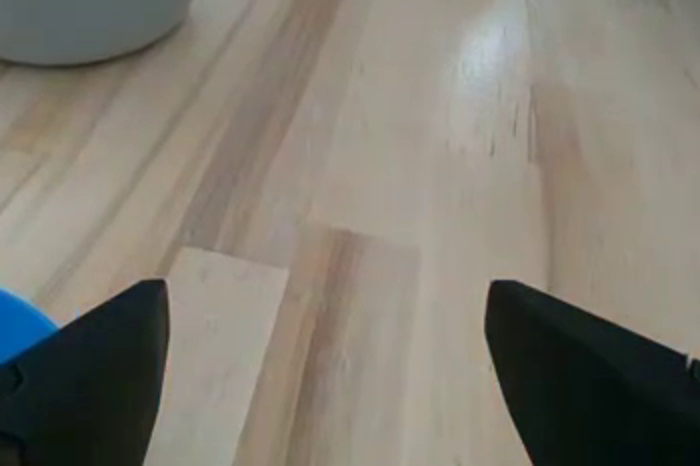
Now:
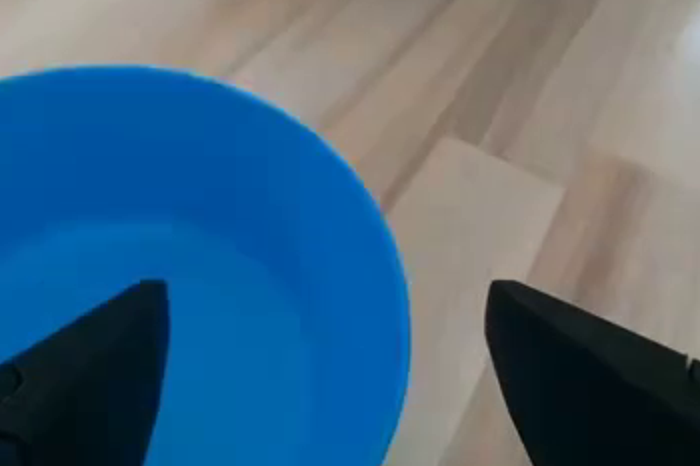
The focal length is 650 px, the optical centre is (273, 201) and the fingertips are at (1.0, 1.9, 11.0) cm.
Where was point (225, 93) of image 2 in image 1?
out of view
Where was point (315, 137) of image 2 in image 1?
[35, 311]
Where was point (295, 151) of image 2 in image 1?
[23, 324]
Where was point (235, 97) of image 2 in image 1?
out of view
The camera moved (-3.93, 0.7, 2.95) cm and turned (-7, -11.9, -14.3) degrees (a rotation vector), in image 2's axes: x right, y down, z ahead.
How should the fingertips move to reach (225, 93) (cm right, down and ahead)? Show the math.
Same point in image 1: out of view, so can't triangulate
Depth by eye ~ 14.6 cm
Right of the camera = (x - centre x) * depth / focal length = (225 - 273) * 14.6 / 650 = -1.1 cm
Down from the camera = (y - centre y) * depth / focal length = (93 - 201) * 14.6 / 650 = -2.4 cm
Offset = (right, down, depth) - fingertips = (-1.1, -2.4, 14.6) - (1.0, 1.9, 11.0) = (-2.1, -4.3, 3.6) cm
Would the fingertips close on that exact spot? no
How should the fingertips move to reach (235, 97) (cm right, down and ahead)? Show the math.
Same point in image 1: out of view, so can't triangulate
Depth by eye ~ 14.6 cm
Right of the camera = (x - centre x) * depth / focal length = (235 - 273) * 14.6 / 650 = -0.9 cm
Down from the camera = (y - centre y) * depth / focal length = (97 - 201) * 14.6 / 650 = -2.3 cm
Offset = (right, down, depth) - fingertips = (-0.9, -2.3, 14.6) - (1.0, 1.9, 11.0) = (-1.9, -4.2, 3.6) cm
Would the fingertips close on that exact spot? no
